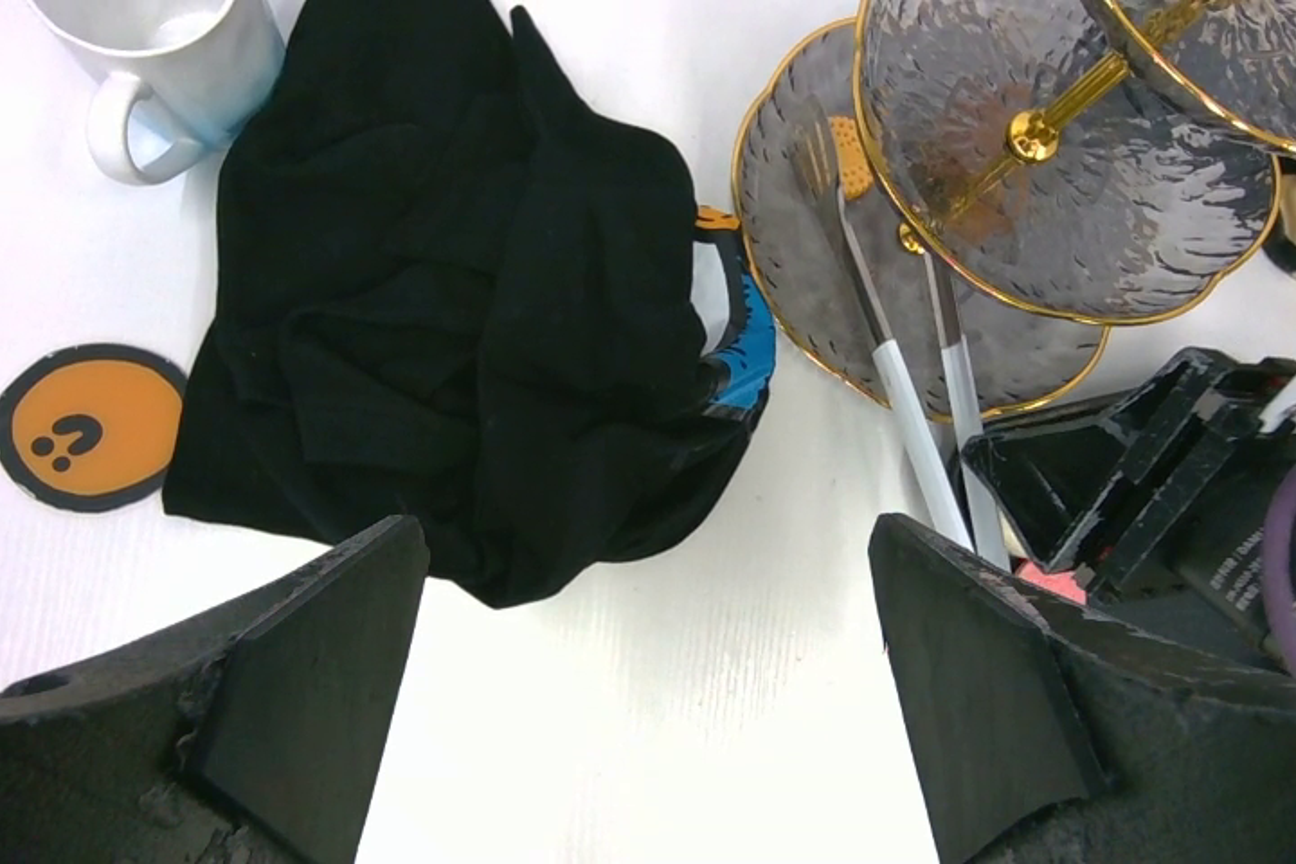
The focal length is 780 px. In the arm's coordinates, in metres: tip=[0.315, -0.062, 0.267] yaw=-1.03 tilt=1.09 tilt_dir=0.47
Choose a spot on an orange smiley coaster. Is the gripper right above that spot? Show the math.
Orange smiley coaster: pixel (89, 427)
Spot straight below the gripper: (585, 567)
Error right in the picture ≈ -0.239 m
Error up in the picture ≈ 0.068 m
Picture right, in the arm's axes = (cos(yaw), sin(yaw)) = (cos(-1.03), sin(-1.03)) = (0.515, -0.857)
Picture up, in the arm's axes = (-sin(yaw), cos(yaw)) = (0.857, 0.515)
Move = error right * picture right + error up * picture up = -0.239 * (0.515, -0.857) + 0.068 * (0.857, 0.515) = (-0.065, 0.240) m
Target = tip + move = (0.315, -0.062) + (-0.065, 0.240) = (0.250, 0.178) m
Distance to move = sqrt((-0.065)^2 + 0.240^2) = 0.249 m
Lined up (within 0.02 m)? 0.249 >= 0.02, so no
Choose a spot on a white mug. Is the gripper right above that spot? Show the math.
White mug: pixel (168, 62)
Spot straight below the gripper: (585, 567)
Error right in the picture ≈ -0.183 m
Error up in the picture ≈ 0.210 m
Picture right, in the arm's axes = (cos(yaw), sin(yaw)) = (cos(-1.03), sin(-1.03)) = (0.515, -0.857)
Picture up, in the arm's axes = (-sin(yaw), cos(yaw)) = (0.857, 0.515)
Move = error right * picture right + error up * picture up = -0.183 * (0.515, -0.857) + 0.210 * (0.857, 0.515) = (0.086, 0.265) m
Target = tip + move = (0.315, -0.062) + (0.086, 0.265) = (0.401, 0.203) m
Distance to move = sqrt(0.086^2 + 0.265^2) = 0.279 m
Lined up (within 0.02 m)? 0.279 >= 0.02, so no
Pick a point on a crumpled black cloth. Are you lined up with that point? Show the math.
Crumpled black cloth: pixel (458, 324)
Spot straight below the gripper: (585, 567)
Error right in the picture ≈ -0.060 m
Error up in the picture ≈ 0.107 m
Picture right, in the arm's axes = (cos(yaw), sin(yaw)) = (cos(-1.03), sin(-1.03)) = (0.515, -0.857)
Picture up, in the arm's axes = (-sin(yaw), cos(yaw)) = (0.857, 0.515)
Move = error right * picture right + error up * picture up = -0.060 * (0.515, -0.857) + 0.107 * (0.857, 0.515) = (0.061, 0.107) m
Target = tip + move = (0.315, -0.062) + (0.061, 0.107) = (0.376, 0.045) m
Distance to move = sqrt(0.061^2 + 0.107^2) = 0.123 m
Lined up (within 0.02 m)? 0.123 >= 0.02, so no
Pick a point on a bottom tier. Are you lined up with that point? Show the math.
Bottom tier: pixel (782, 234)
Spot straight below the gripper: (585, 567)
Error right in the picture ≈ 0.109 m
Error up in the picture ≈ 0.185 m
Picture right, in the arm's axes = (cos(yaw), sin(yaw)) = (cos(-1.03), sin(-1.03)) = (0.515, -0.857)
Picture up, in the arm's axes = (-sin(yaw), cos(yaw)) = (0.857, 0.515)
Move = error right * picture right + error up * picture up = 0.109 * (0.515, -0.857) + 0.185 * (0.857, 0.515) = (0.215, 0.002) m
Target = tip + move = (0.315, -0.062) + (0.215, 0.002) = (0.530, -0.060) m
Distance to move = sqrt(0.215^2 + 0.002^2) = 0.215 m
Lined up (within 0.02 m)? 0.215 >= 0.02, so no
